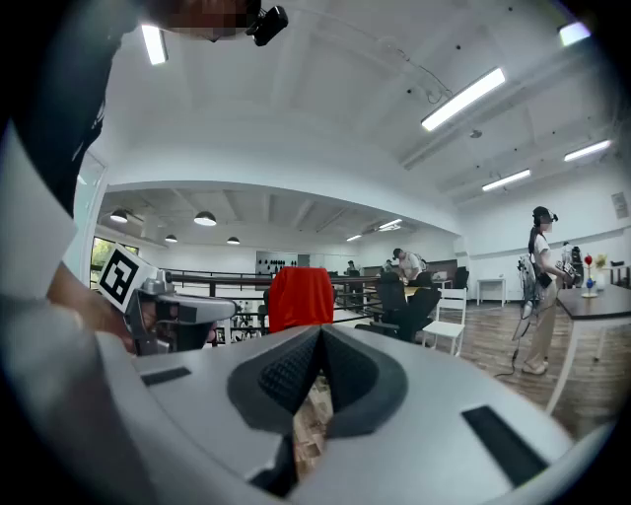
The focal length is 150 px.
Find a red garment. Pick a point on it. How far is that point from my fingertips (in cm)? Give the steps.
Where the fingertips would meet: pixel (311, 320), depth ≈ 10.7 cm
Red garment: pixel (301, 293), depth ≈ 88.3 cm
Forward = object depth − fingertip depth = 88.3 − 10.7 = 77.6 cm
Right of the fingertips ≈ -11.3 cm
Down from the fingertips ≈ 20.9 cm
Distance = √(forward² + right² + down²) = √(77.6² + (-11.3)² + 20.9²) = 81.2 cm
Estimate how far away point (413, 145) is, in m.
2.51
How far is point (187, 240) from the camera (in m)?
5.49
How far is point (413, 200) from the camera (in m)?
2.94
